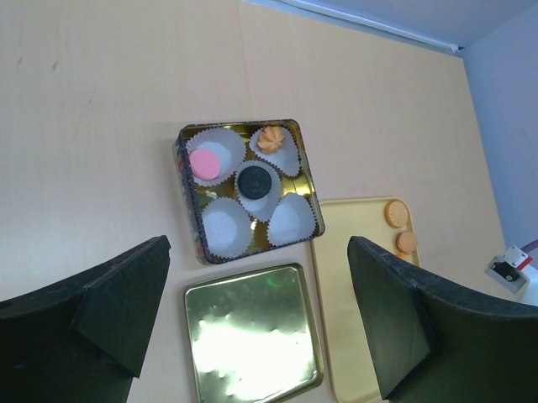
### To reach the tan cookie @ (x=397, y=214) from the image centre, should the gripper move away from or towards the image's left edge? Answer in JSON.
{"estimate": "away from"}

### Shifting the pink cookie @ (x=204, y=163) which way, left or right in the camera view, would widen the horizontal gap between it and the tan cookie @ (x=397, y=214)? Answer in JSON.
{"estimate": "left"}

